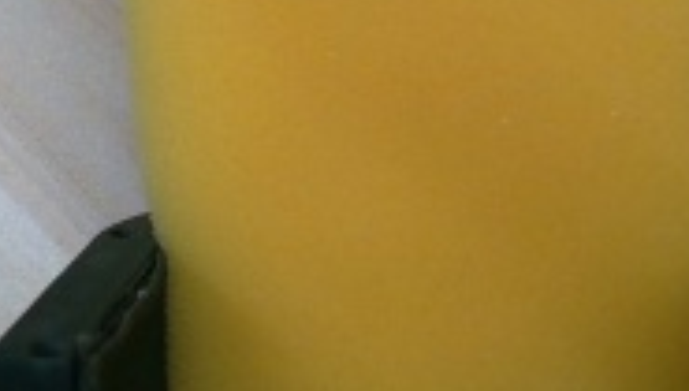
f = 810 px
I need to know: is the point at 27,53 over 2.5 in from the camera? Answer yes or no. yes
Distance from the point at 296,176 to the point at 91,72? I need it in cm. 7.0 cm
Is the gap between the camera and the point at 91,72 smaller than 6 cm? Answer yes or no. no
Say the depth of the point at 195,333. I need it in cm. 9.0 cm
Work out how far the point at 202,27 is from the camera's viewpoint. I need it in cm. 9.0 cm
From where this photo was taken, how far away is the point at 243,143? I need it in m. 0.090 m
